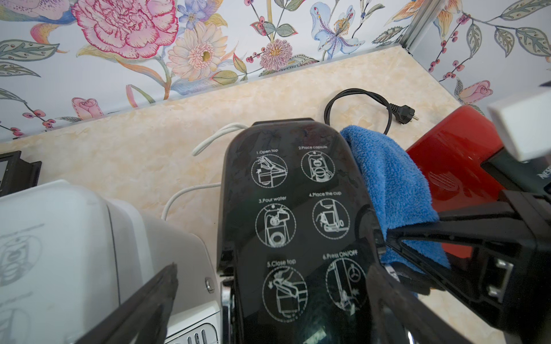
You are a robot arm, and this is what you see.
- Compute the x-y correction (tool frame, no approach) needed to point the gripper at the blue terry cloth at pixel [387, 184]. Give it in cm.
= right 10 and up 0
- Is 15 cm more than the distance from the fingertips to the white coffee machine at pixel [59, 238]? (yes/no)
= yes
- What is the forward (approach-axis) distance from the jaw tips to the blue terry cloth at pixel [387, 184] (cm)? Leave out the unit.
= 7
